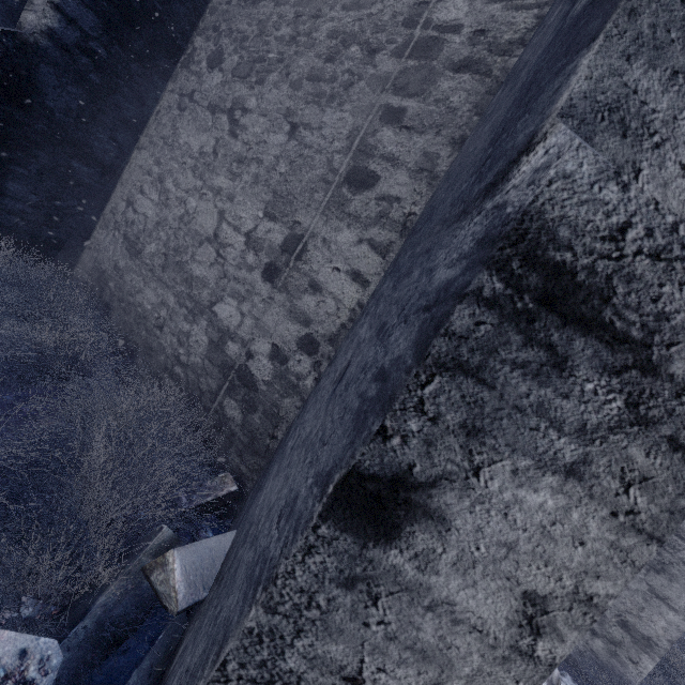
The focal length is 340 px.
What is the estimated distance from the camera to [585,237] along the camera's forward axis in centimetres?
58

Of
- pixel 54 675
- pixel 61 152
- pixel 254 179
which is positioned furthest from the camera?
pixel 61 152

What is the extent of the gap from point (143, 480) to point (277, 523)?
1472 mm

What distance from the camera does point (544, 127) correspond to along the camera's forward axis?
715 millimetres

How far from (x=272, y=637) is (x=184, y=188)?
3.78 metres

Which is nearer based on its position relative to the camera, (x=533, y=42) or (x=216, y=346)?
(x=533, y=42)

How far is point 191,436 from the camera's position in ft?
8.28

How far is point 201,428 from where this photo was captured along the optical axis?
2.77 metres

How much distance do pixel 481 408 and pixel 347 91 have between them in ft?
9.56

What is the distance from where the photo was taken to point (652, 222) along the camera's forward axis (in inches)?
22.0

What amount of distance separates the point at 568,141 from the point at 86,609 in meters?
2.09

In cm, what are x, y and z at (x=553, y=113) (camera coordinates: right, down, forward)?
(43, -47, 70)

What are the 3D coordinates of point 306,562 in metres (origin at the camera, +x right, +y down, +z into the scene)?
(-0.07, 0.44, 0.68)

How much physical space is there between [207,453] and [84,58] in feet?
13.3

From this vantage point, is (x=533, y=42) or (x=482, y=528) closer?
(x=482, y=528)

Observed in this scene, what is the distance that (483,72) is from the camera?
2.16 meters

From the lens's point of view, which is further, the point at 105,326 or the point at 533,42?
the point at 105,326

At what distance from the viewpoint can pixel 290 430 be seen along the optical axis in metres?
2.13

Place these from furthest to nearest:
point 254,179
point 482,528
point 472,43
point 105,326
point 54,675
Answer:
point 105,326 → point 254,179 → point 472,43 → point 54,675 → point 482,528

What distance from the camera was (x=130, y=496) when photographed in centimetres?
188

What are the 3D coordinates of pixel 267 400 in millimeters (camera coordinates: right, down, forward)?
(-555, 429, 2518)

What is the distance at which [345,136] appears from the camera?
102 inches

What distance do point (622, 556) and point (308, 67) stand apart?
364 cm
